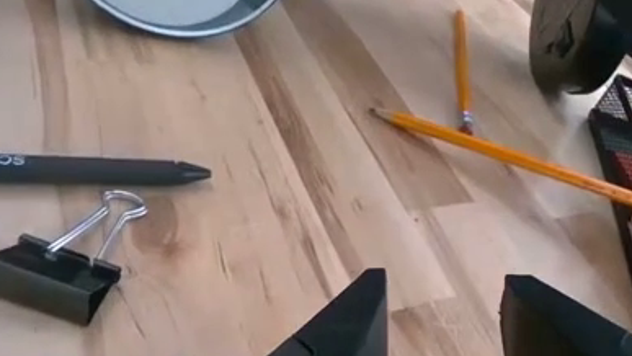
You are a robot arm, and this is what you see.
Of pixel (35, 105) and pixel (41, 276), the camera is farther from pixel (35, 105).
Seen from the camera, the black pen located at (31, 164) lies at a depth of 206 mm.
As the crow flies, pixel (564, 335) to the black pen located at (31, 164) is 194 mm.
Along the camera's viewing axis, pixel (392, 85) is 329 mm out.
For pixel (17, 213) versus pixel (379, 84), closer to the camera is pixel (17, 213).
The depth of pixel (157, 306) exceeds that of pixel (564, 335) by 117 mm.
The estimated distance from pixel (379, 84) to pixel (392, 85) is 9 mm.
